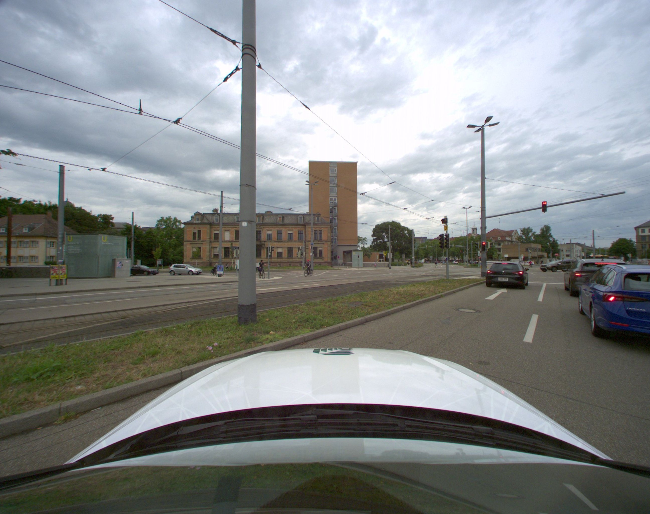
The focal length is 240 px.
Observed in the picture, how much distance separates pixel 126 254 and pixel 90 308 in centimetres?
2282

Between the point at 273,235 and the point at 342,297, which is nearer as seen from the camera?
the point at 342,297

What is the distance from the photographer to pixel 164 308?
7.74 m

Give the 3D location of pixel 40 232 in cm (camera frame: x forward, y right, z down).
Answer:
(5257, -6248, -501)

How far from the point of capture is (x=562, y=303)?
841 cm

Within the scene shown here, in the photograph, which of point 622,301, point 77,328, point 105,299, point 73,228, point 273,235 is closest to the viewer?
point 622,301

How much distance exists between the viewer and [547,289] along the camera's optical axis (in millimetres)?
12639

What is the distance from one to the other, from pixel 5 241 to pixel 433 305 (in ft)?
275

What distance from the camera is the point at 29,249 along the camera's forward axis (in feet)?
169

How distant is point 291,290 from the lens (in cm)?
1213

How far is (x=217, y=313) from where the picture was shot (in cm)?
682

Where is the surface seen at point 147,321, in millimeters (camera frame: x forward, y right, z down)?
(5993, -4492, 1597)

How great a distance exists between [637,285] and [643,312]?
16.7 inches

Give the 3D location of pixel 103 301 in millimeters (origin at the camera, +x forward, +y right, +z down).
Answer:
(9385, -8714, 1757)

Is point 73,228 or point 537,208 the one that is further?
point 73,228

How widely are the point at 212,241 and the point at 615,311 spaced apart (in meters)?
65.1

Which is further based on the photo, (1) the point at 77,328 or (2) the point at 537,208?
(2) the point at 537,208

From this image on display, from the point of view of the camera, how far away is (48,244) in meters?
52.7

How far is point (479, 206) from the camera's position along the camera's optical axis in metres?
21.7

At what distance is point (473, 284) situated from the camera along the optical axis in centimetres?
1385

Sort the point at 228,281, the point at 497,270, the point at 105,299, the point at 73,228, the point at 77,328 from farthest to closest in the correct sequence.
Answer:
1. the point at 73,228
2. the point at 228,281
3. the point at 497,270
4. the point at 105,299
5. the point at 77,328

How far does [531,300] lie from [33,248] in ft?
270

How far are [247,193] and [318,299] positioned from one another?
213 inches
